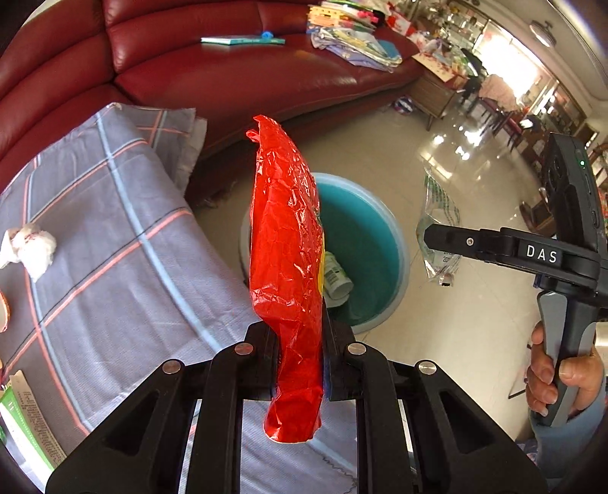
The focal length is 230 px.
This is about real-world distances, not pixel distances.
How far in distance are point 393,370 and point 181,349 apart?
0.156 m

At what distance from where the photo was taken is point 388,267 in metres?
0.334

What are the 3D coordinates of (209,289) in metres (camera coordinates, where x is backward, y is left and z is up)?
(-0.181, 0.072, -0.035)

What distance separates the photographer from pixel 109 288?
0.159 m

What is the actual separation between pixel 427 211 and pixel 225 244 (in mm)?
649

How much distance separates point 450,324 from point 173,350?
95.3 centimetres

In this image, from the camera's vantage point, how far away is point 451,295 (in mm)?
807

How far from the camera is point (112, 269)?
166mm

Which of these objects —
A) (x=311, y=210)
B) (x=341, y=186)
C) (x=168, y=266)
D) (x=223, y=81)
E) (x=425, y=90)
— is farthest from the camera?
(x=425, y=90)

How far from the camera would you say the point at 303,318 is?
0.084 meters

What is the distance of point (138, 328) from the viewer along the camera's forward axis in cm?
15.2

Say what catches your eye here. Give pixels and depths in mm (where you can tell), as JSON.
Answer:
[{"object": "grey plaid cloth", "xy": [95, 213]}, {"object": "crinkled glossy red foil bag", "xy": [289, 266], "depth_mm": 86}, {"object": "teal bin", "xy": [395, 232], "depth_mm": 325}, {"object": "glossy floor", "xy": [475, 315], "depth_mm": 787}, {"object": "crumpled white tissue", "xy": [32, 249]}, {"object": "green-and-white box", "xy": [23, 422]}]

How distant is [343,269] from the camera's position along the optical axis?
481 millimetres

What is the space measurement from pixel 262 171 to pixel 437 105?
1.840 m

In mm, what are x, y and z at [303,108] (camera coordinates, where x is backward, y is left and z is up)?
(-603, -19, 409)

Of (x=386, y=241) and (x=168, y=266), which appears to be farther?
(x=386, y=241)

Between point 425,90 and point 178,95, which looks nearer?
point 178,95

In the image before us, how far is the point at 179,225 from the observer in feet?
0.655
